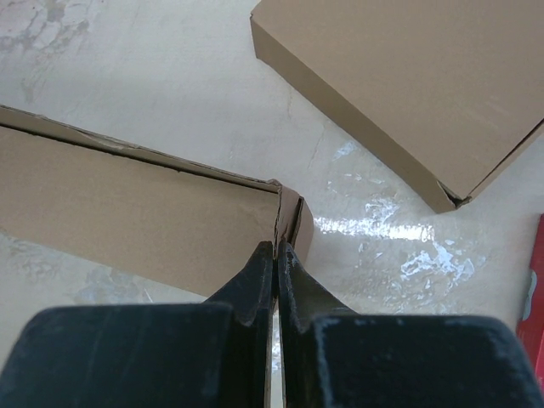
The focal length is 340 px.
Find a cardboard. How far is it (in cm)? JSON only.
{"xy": [178, 223], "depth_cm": 18.4}
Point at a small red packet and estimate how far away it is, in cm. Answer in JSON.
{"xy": [531, 323], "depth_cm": 28.8}
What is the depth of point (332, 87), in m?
0.29
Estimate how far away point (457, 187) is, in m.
0.27
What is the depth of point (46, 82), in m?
0.41
